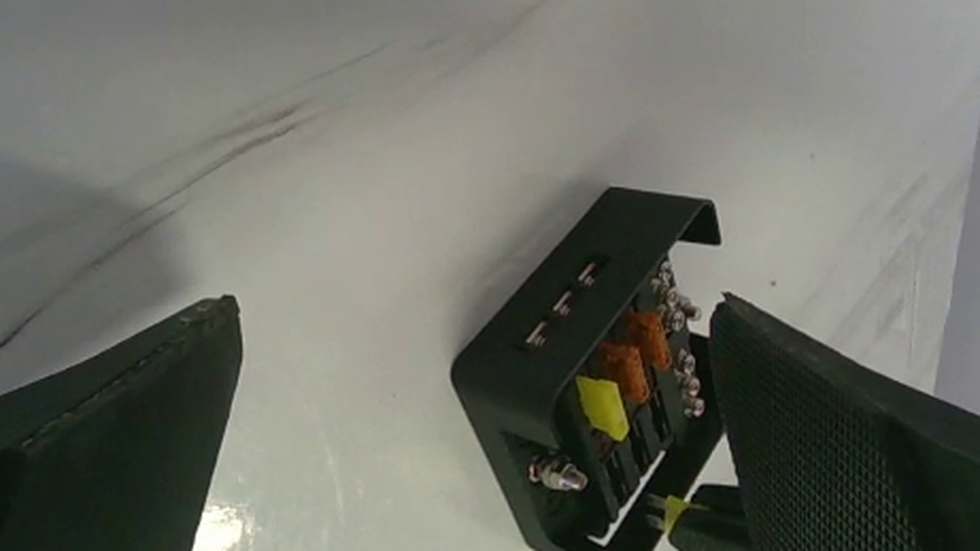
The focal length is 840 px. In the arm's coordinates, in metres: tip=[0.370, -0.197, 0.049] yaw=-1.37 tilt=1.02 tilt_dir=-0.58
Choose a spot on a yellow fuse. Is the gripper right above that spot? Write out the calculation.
Yellow fuse: pixel (604, 407)
Going straight down, the gripper lands at: (298, 264)
Error right in the picture ≈ 0.070 m
Error up in the picture ≈ -0.048 m
Picture right, in the arm's axes = (cos(yaw), sin(yaw)) = (cos(-1.37), sin(-1.37)) = (0.199, -0.980)
Picture up, in the arm's axes = (-sin(yaw), cos(yaw)) = (0.980, 0.199)
Move = error right × picture right + error up × picture up = 0.070 × (0.199, -0.980) + (-0.048) × (0.980, 0.199) = (-0.033, -0.078) m
New position = tip + move = (0.370, -0.197) + (-0.033, -0.078) = (0.337, -0.275) m
Length of the move = √((-0.033)² + (-0.078)²) = 0.085 m
Lined up (within 0.02 m)? 0.085 ≥ 0.02, so no
